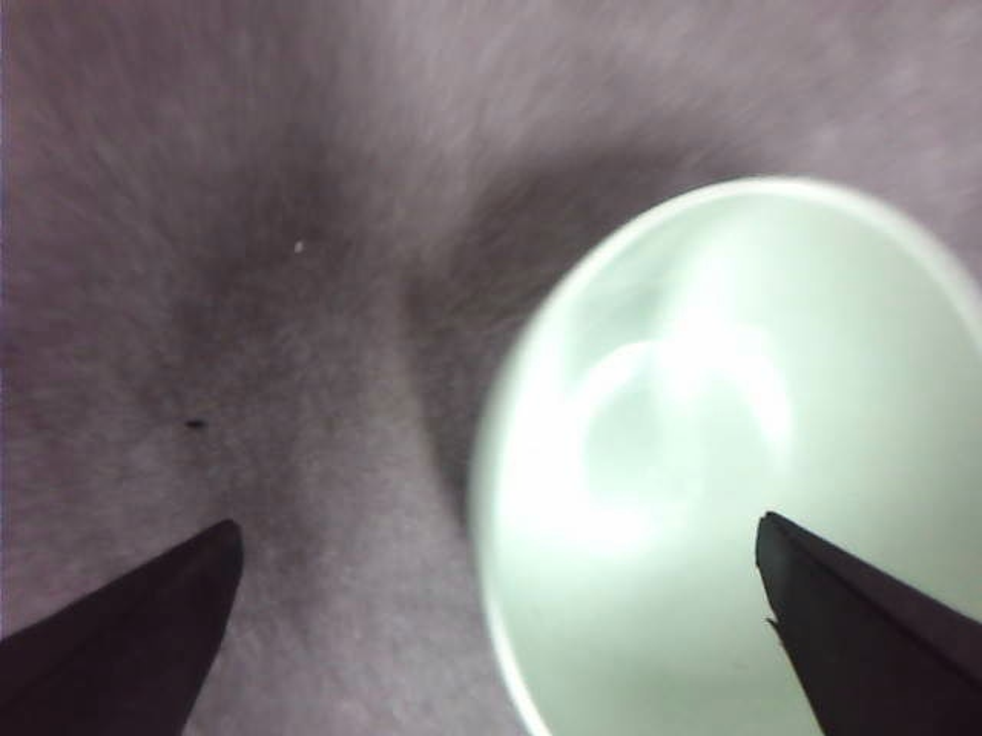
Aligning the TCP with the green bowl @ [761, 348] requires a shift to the right.
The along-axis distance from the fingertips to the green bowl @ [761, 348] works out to 8.1 centimetres.
